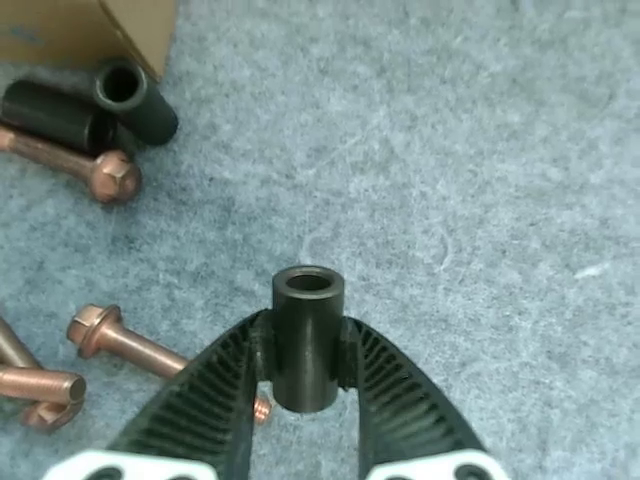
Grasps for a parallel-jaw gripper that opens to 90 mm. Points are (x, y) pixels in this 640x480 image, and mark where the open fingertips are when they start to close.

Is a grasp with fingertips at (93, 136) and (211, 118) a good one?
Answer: Yes

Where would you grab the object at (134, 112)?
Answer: [[86, 139], [218, 109]]

